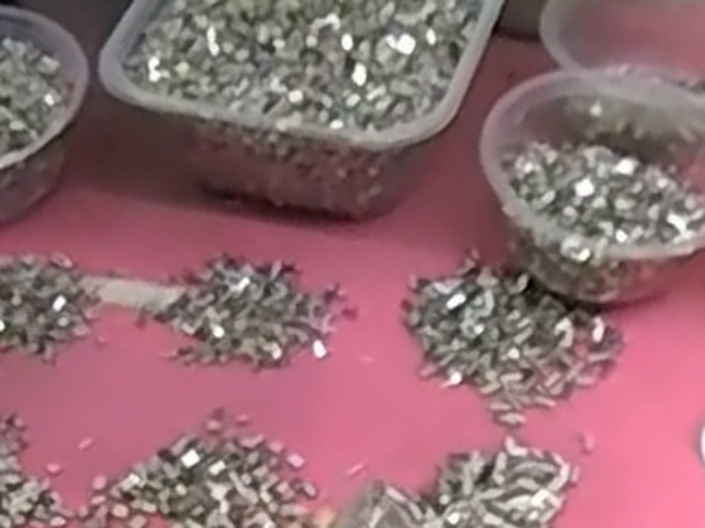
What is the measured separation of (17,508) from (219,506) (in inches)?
3.34

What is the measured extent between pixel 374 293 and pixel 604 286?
0.106 m

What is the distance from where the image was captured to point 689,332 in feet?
2.004

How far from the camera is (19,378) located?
1.940ft

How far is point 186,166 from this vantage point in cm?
64.7

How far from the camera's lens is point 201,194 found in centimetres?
66.5

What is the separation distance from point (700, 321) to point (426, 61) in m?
0.172

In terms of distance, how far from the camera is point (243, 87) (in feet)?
1.998

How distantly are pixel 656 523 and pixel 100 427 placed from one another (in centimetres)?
23.8

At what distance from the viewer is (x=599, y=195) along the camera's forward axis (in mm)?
604

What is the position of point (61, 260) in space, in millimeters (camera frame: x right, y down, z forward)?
(-140, -2, 636)

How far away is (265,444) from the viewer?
56.5cm

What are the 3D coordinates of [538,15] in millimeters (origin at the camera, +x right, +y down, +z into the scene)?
(92, -122, 688)

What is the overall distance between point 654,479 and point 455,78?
0.657ft

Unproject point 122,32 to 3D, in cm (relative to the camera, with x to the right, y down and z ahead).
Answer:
(-11.0, -11.0, 64.3)

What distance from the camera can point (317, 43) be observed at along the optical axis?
2.049 ft

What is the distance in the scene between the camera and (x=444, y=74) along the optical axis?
2.065 feet

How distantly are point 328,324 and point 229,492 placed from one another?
10.2 cm
